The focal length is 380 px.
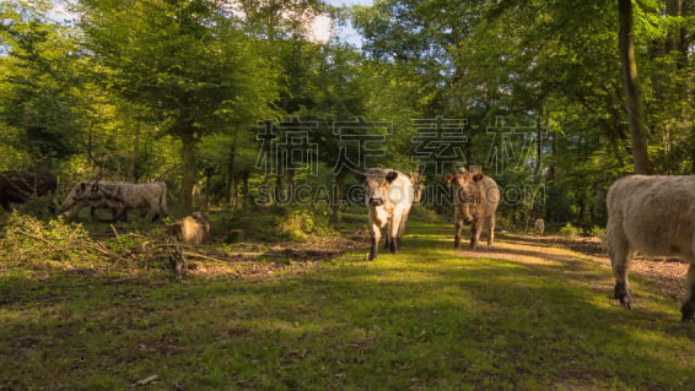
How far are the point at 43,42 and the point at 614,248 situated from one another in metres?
25.9

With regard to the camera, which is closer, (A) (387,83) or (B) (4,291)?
(B) (4,291)

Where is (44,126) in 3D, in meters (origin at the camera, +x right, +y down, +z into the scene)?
(-11.36, -2.74, 16.17)

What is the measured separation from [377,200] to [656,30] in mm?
12063

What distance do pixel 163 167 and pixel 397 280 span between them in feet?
95.3

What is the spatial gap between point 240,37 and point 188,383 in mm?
12375

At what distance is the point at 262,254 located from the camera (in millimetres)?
11747

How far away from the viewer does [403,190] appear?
12.5 metres

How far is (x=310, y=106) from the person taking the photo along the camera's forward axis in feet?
58.5

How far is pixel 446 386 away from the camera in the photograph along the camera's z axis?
4.02m

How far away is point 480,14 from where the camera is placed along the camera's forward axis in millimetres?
13099

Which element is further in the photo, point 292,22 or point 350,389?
point 292,22

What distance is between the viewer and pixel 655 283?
848 cm

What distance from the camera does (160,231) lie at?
12600 mm

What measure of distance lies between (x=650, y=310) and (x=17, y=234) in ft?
43.7

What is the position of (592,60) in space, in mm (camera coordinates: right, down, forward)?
(9945, -5462, 13708)

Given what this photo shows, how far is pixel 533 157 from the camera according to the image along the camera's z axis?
26857mm

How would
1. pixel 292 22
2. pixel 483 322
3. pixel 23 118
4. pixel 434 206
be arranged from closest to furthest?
pixel 483 322 < pixel 23 118 < pixel 292 22 < pixel 434 206

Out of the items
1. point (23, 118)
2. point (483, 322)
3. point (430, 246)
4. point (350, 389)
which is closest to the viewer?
point (350, 389)

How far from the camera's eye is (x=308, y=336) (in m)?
5.52

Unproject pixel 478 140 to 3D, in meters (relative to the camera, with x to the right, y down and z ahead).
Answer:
(8.69, -3.65, 23.72)

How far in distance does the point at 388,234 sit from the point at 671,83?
12.6 meters

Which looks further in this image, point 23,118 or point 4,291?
point 23,118
